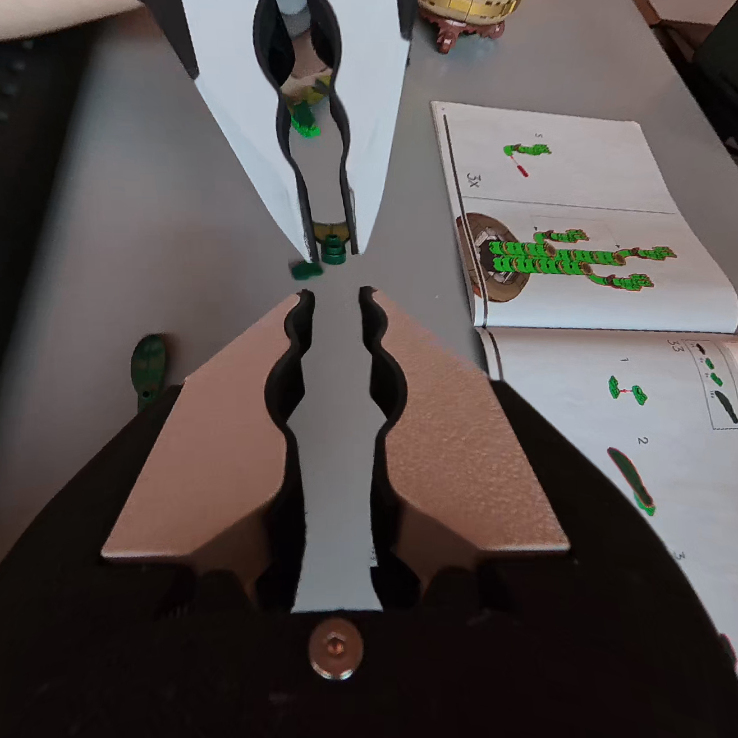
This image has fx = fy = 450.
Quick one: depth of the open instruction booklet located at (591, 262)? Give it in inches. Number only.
11.6

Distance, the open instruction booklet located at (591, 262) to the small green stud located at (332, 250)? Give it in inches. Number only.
8.7

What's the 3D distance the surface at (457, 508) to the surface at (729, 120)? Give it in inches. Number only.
20.2

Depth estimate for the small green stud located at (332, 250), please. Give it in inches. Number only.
5.6

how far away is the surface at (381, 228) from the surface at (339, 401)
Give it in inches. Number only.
4.7

